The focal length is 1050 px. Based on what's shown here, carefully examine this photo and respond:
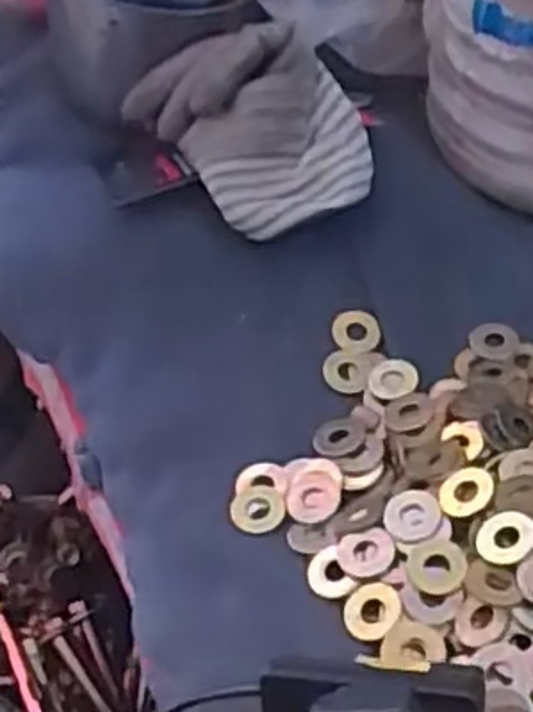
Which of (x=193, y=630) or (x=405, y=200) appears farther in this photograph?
(x=405, y=200)

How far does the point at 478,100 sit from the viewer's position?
0.548 m

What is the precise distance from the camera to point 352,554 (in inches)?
17.15

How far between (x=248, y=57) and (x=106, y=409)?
0.645ft

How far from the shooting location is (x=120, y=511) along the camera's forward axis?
48.4 cm

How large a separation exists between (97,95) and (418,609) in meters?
0.388

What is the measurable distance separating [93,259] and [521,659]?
0.298 m

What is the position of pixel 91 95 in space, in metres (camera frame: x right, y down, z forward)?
(-0.104, -0.155, 0.653)

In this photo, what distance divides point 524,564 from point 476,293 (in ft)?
0.582

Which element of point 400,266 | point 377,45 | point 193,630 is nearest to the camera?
point 193,630

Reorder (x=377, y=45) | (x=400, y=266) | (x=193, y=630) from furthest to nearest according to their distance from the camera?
(x=377, y=45), (x=400, y=266), (x=193, y=630)

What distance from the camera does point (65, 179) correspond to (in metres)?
0.589

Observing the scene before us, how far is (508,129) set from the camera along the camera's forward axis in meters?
0.544

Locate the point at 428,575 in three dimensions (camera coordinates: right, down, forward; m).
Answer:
(0.066, 0.089, 0.418)

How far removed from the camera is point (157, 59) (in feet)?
2.033

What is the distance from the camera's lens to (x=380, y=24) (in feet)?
1.954

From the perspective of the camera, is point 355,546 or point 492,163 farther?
point 492,163

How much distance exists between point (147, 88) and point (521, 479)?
0.310 metres

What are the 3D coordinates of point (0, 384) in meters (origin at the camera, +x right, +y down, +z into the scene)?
(-0.188, 0.021, 0.762)

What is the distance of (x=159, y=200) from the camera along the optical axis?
1.802ft

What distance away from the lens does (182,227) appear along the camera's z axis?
545 mm

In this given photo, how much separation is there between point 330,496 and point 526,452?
88 mm
